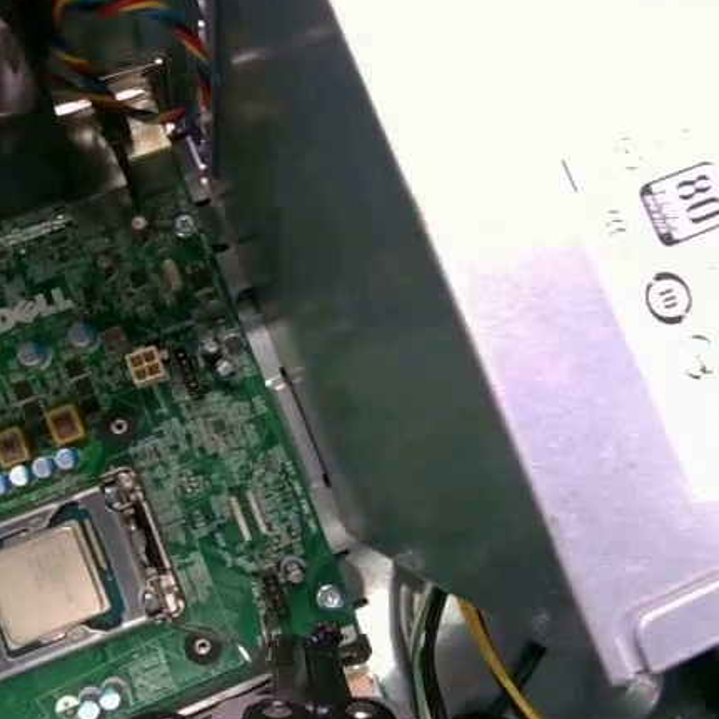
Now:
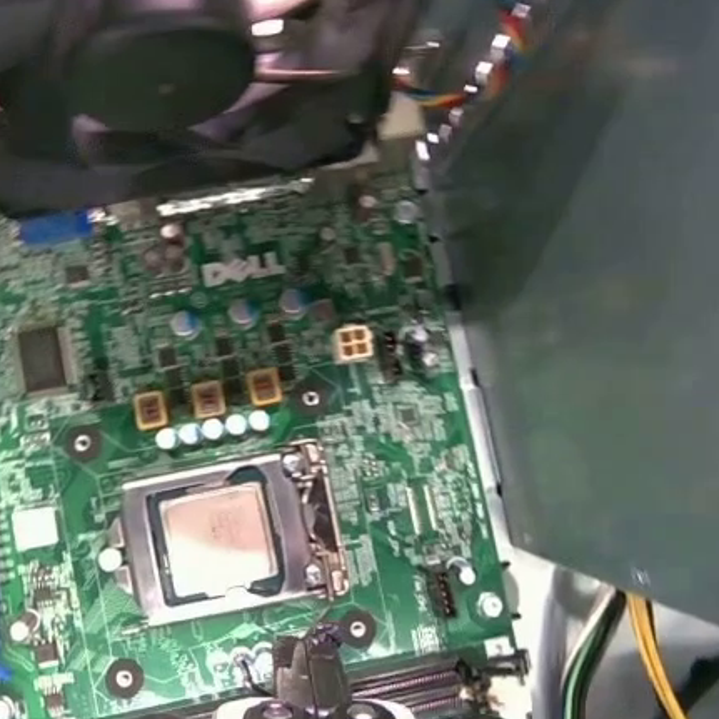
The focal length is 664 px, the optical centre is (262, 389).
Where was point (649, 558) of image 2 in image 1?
[409, 535]
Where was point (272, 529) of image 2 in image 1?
[97, 564]
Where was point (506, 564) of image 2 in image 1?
[342, 554]
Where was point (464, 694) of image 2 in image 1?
hidden
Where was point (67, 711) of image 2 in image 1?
out of view
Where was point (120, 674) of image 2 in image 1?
out of view
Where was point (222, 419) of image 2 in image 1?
[28, 464]
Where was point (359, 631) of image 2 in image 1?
[204, 648]
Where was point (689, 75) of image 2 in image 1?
[292, 77]
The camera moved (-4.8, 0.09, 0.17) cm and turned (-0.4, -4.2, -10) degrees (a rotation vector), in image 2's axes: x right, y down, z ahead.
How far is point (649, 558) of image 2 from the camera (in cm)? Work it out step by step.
Same point in image 1: (409, 535)
Lens distortion: small
Corrected for the turn = (409, 535) rotated by (0.4, 4.2, 10) degrees = (433, 561)
Disparity in x = 433 - 649 = -216 px
Pixels from centre = 433 - 262 = 171 px
Depth = (focal length * move right - pixels from centre * move ahead) / disparity = (664 * (-4.8) - 171 * 0.17) / (-216) = (-3187.2 - 29.07) / (-216) = -3216.27 / (-216) = 14.9 cm
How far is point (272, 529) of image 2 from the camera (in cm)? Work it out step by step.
Same point in image 1: (97, 564)
Lens distortion: small
Corrected for the turn = (97, 564) rotated by (0.4, 4.2, 10) degrees = (121, 530)
Disparity in x = 121 - 272 = -151 px
Pixels from centre = 121 - 262 = -141 px
Depth = (focal length * move right - pixels from centre * move ahead) / disparity = (664 * (-4.8) - (-141) * 0.17) / (-151) = (-3187.2 - (-23.97)) / (-151) = -3163.23 / (-151) = 20.9 cm
